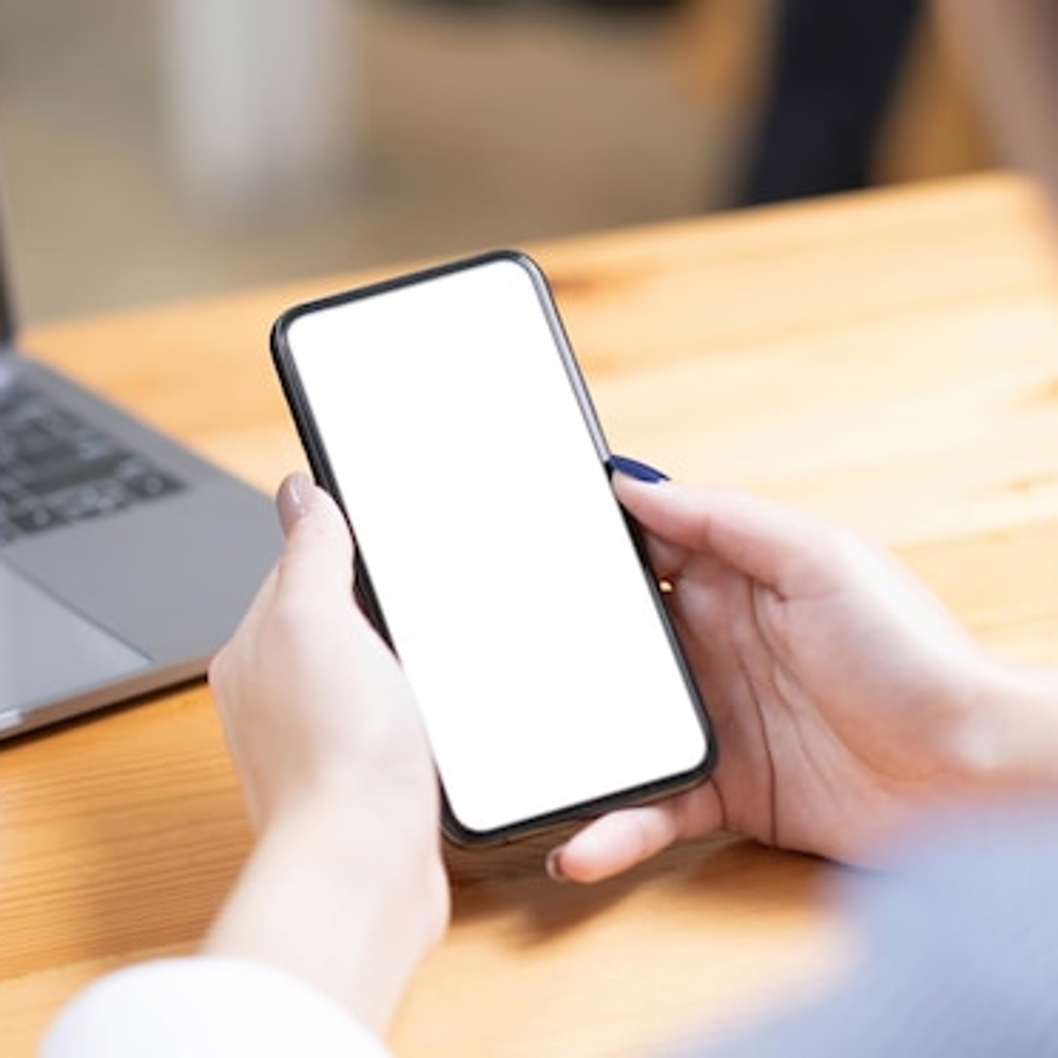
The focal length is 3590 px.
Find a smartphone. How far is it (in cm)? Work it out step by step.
Position in the image: (496, 547)
Edges: (388, 285), (604, 809)
Span in pixels = √((604 − 388)² + (809 − 285)²) = 567 px
Actual span ≈ 14.0 cm
Depth = focal length × actual span ÷ span in pixels = 3590 × 14.0 ÷ 567 = 88.6 cm
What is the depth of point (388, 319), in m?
0.90
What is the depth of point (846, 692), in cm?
87.4
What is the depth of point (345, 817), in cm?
81.7
